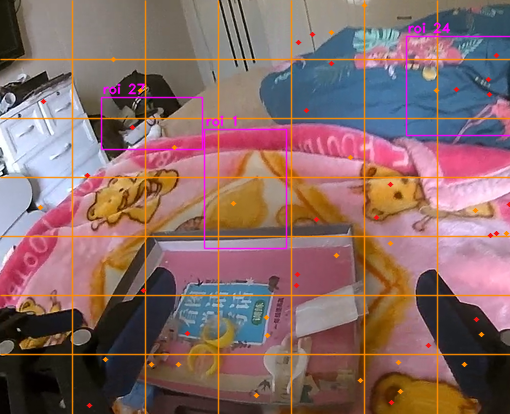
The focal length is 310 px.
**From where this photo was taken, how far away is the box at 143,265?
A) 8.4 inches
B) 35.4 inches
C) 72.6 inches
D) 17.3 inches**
D) 17.3 inches

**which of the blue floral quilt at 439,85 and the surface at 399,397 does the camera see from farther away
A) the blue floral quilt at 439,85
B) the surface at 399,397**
A) the blue floral quilt at 439,85

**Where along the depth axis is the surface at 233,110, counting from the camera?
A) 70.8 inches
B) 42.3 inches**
B) 42.3 inches

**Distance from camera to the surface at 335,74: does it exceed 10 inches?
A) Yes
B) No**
A) Yes

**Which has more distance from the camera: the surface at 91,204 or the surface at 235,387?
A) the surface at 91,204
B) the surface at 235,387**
A) the surface at 91,204

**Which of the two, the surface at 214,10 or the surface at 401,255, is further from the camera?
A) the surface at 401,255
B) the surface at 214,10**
B) the surface at 214,10

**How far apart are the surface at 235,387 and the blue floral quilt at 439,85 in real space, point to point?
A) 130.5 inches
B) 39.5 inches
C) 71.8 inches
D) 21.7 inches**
D) 21.7 inches

